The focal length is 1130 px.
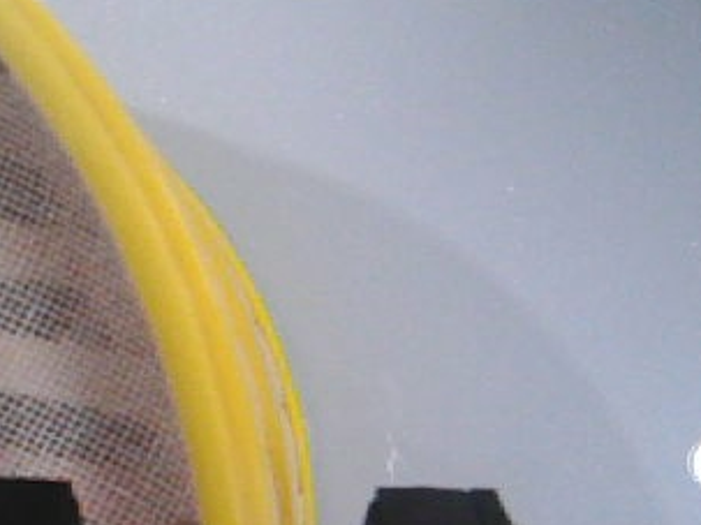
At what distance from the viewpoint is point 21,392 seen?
0.142 meters

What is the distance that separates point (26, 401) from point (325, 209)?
0.370ft

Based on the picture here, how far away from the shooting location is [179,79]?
248mm

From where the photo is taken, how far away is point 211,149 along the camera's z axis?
0.246 meters

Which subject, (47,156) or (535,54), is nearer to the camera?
(47,156)

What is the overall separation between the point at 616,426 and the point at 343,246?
0.067 m

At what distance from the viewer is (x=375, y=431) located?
0.784 ft

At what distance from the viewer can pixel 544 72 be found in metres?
0.249

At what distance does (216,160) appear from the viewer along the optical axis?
246mm

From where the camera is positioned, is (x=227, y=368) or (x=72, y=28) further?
(x=72, y=28)

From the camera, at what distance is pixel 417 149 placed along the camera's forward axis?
247 mm

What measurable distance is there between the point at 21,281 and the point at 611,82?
14.9cm

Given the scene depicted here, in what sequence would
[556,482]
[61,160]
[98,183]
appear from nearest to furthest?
[98,183] → [61,160] → [556,482]

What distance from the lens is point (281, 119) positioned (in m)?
0.247

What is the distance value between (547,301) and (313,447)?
2.26 inches

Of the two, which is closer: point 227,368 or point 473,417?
point 227,368

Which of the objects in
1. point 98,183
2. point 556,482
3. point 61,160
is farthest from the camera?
point 556,482

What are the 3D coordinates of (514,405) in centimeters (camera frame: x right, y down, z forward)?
(3.4, 3.0, 24.0)

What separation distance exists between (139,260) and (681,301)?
0.518ft

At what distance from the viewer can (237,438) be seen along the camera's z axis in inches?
4.42

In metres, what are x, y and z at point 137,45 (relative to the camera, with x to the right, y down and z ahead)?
(-0.047, -0.048, 0.249)

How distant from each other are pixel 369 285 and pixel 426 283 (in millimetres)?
12

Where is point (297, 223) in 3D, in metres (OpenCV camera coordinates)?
(-0.011, -0.008, 0.244)
